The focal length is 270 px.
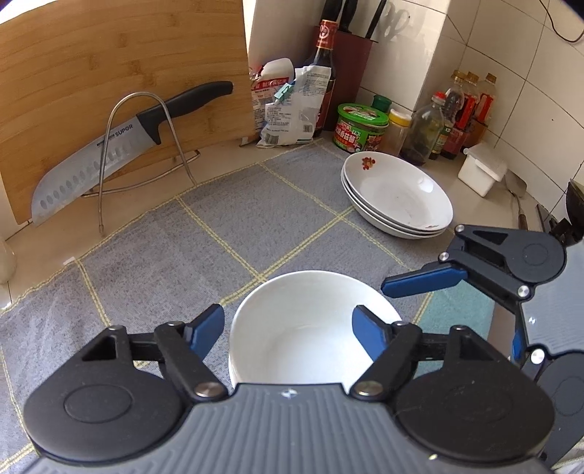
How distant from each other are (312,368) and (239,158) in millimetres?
357

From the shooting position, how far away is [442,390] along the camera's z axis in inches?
2.00

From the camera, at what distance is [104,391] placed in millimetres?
48

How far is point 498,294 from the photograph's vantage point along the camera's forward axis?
0.115 meters

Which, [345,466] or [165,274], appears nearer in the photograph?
[345,466]

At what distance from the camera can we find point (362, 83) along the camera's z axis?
21.10 inches

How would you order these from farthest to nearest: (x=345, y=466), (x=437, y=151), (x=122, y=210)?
(x=437, y=151), (x=122, y=210), (x=345, y=466)

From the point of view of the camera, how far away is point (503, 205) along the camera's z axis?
1.750 feet

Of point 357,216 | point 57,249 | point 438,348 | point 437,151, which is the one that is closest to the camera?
point 438,348

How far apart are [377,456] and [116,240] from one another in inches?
12.52

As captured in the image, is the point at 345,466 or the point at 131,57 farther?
the point at 131,57

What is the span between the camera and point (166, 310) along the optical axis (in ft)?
0.757

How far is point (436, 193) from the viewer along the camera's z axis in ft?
1.273

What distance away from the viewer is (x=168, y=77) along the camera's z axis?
261mm

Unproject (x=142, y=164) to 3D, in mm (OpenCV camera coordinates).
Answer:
(-177, -98, 285)

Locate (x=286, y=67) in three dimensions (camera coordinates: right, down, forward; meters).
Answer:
(-0.005, -0.327, 0.423)

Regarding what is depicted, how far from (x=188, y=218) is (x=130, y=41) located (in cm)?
23.8

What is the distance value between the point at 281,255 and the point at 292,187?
131 millimetres

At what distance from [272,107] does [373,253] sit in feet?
0.935

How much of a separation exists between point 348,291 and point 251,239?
0.162 meters

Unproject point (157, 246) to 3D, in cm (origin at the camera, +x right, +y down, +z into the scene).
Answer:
(-14.5, 0.1, 27.7)

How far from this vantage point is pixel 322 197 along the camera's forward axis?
384 mm

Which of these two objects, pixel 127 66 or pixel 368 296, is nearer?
pixel 368 296
